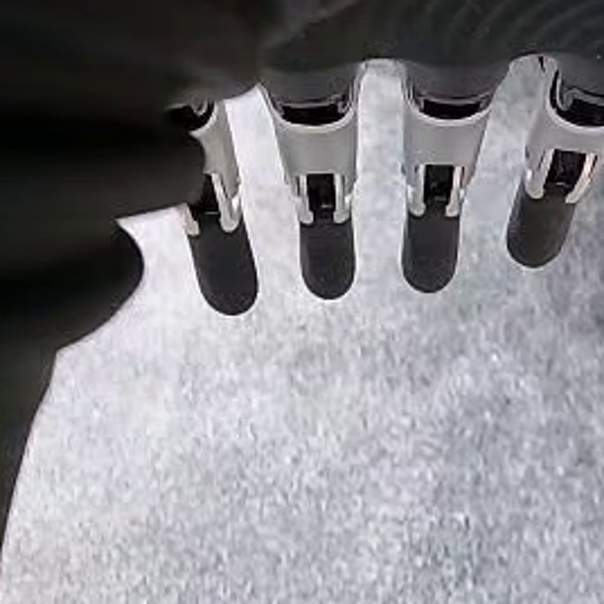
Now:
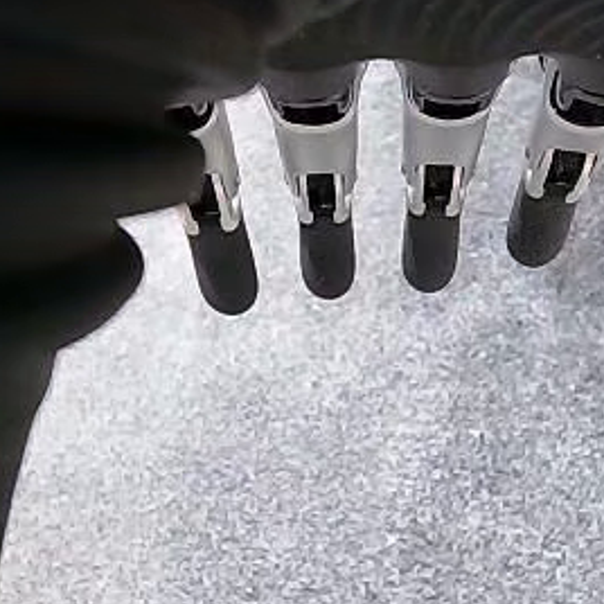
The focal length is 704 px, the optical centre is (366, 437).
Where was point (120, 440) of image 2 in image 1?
[89, 515]
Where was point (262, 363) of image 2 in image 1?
[241, 436]
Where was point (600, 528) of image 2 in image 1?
out of view
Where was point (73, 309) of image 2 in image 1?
on the gripper
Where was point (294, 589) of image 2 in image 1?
out of view
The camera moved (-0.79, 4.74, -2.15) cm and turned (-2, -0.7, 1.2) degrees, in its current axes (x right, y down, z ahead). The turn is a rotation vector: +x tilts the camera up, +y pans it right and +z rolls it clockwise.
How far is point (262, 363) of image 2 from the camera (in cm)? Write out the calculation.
Match in image 1: (241, 436)
Lens distortion: small
Corrected for the turn = (241, 436) rotated by (2, 0.7, -1.2) degrees = (250, 414)
Parallax in y = 414 - 363 = 51 px
Pixels from centre = 414 - 437 = -23 px
Depth = (focal length * move down - pixels from centre * move ahead) / parallax = (704 * 4.74 - (-23) * (-2.15)) / 51 = (3336.96 - 49.45) / 51 = 3287.51 / 51 = 64.5 cm
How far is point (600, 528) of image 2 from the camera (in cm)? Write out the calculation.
Match in image 1: out of view, so can't triangulate
Depth: about 55.5 cm
